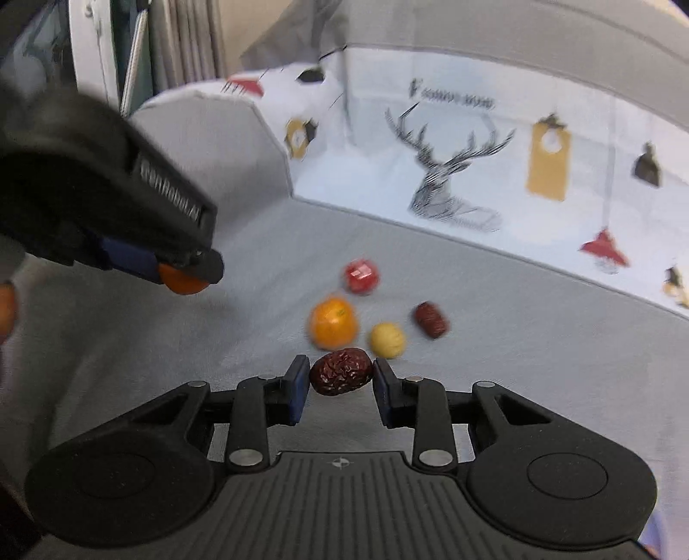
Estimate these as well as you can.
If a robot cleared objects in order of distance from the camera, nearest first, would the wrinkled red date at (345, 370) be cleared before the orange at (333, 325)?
yes
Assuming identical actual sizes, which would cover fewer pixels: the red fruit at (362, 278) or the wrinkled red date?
the red fruit
